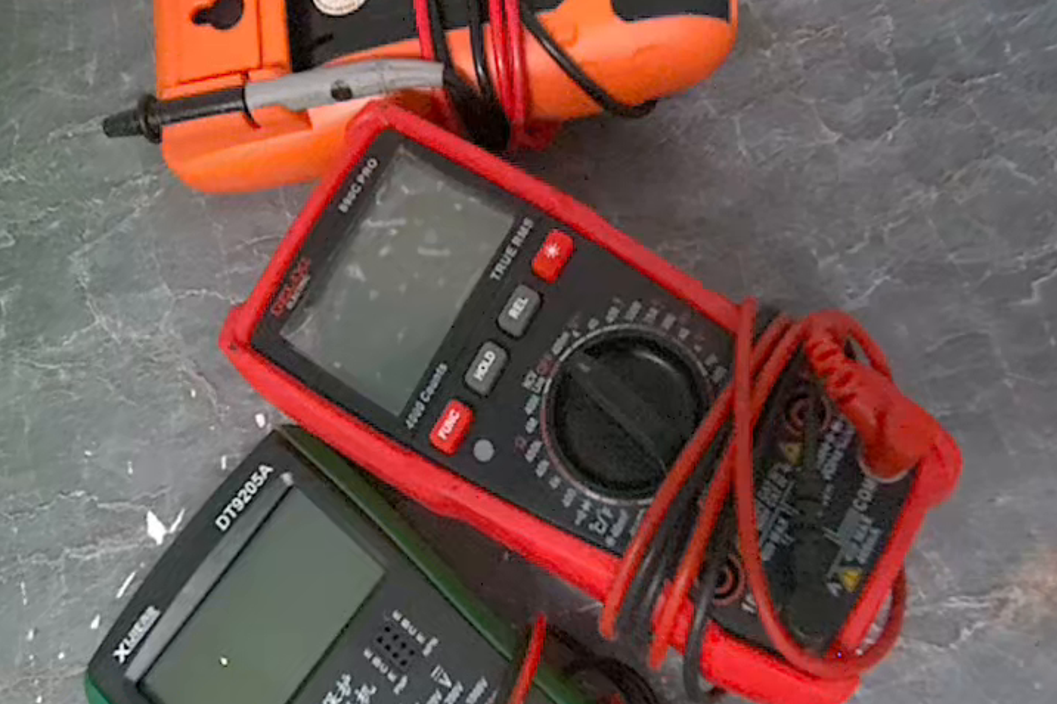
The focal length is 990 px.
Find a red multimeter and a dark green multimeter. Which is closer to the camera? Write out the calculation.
Red multimeter: at (654, 433), depth ≈ 22.3 cm
Dark green multimeter: at (300, 673), depth ≈ 24.8 cm
Depths: 22.3 < 24.8
Answer: red multimeter
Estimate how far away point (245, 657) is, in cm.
25.2
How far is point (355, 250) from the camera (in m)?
0.254
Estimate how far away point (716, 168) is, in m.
0.297
